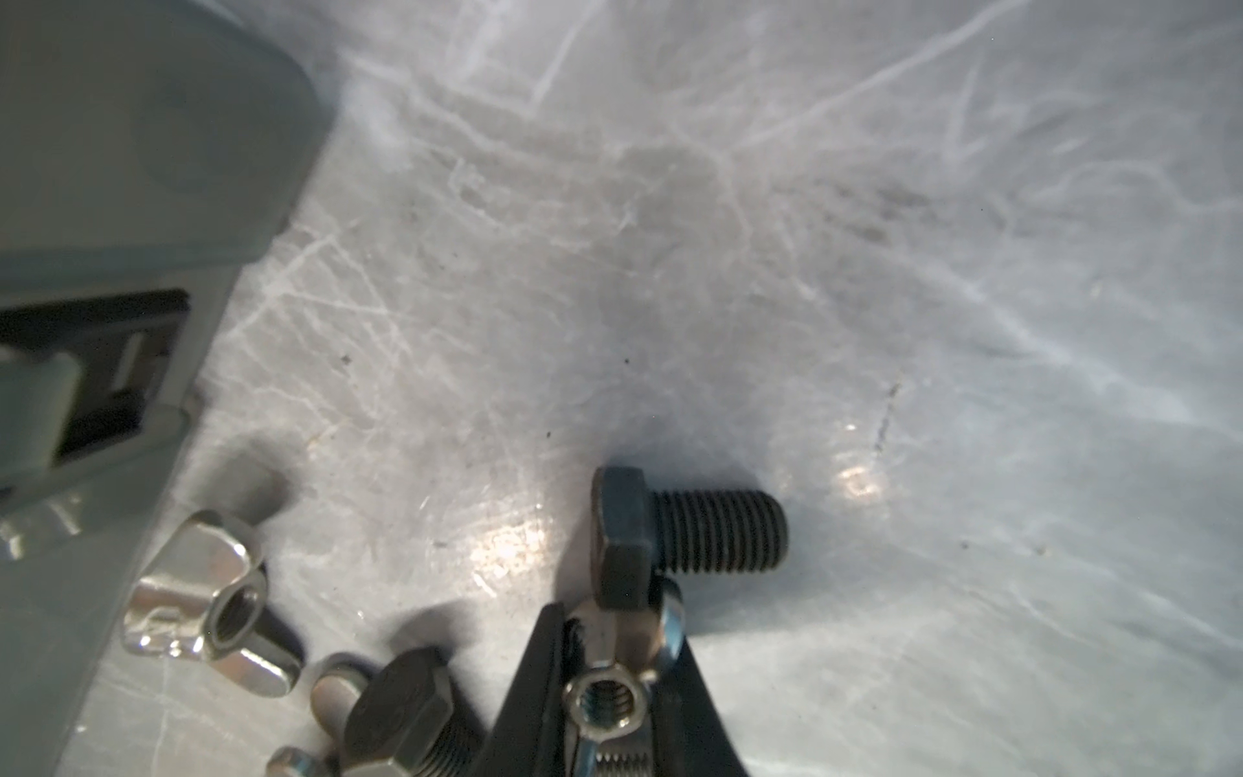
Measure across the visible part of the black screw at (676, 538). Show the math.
Actual span ~ 3.7 cm
Edges: (593, 538), (788, 540)
Apparent span = sqrt((788 - 593)**2 + (540 - 538)**2) = 195 px
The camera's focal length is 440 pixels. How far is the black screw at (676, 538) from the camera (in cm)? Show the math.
Distance from the camera = focal length * actual span / apparent span = 440 * 3.7 / 195 = 8.3 cm
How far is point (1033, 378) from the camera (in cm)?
7.5
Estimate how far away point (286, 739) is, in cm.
12.0
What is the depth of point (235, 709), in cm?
11.8
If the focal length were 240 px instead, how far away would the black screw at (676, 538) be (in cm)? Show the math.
Distance from the camera = focal length * actual span / apparent span = 240 * 3.7 / 195 = 4.6 cm
